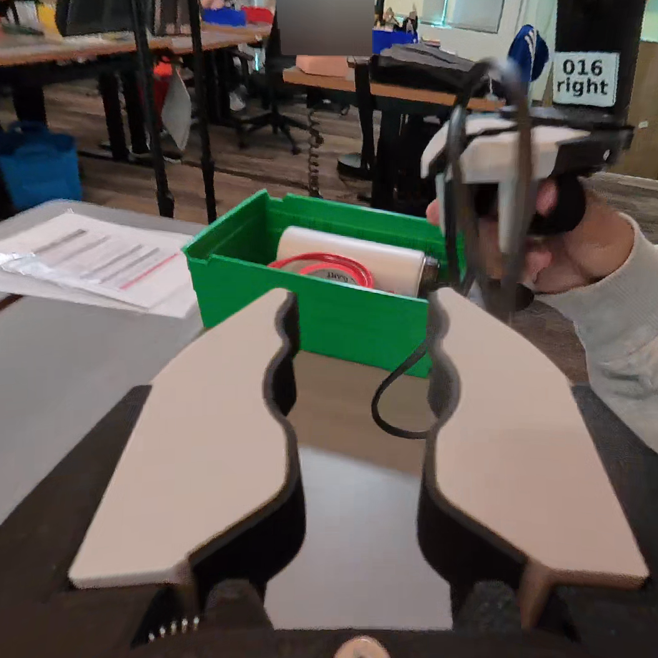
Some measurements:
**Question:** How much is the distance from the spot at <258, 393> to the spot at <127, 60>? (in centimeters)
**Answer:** 308.6 centimeters

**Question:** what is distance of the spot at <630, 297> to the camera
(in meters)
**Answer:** 0.338 meters

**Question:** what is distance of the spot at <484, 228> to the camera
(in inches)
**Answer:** 10.5 inches

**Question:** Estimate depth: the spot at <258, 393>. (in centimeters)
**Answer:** 9.2 centimeters

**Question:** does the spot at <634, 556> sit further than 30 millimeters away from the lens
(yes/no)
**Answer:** Yes

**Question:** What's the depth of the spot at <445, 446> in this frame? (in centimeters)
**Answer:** 7.9 centimeters

